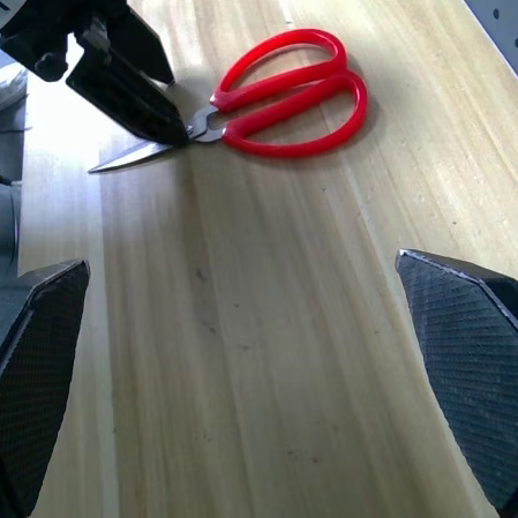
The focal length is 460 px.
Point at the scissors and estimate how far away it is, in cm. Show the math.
Position in the image: (332, 79)
Endpoints: (214, 141), (346, 69)
Size in pixels = √((346 - 214)² + (141 - 69)²) = 150 px
Real size ≈ 8.5 cm
Distance = focal length × real size / size in pixels = 460 × 8.5 / 150 = 26.1 cm
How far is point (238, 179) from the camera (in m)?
0.245
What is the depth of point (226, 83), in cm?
27.4
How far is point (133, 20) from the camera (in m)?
0.255
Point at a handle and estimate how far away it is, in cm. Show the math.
Position in the image: (227, 99)
Endpoints: (220, 85), (340, 42)
Size in pixels = √((340 - 220)² + (85 - 42)²) = 127 px
Real size ≈ 7.3 cm
Distance = focal length × real size / size in pixels = 460 × 7.3 / 127 = 26.4 cm
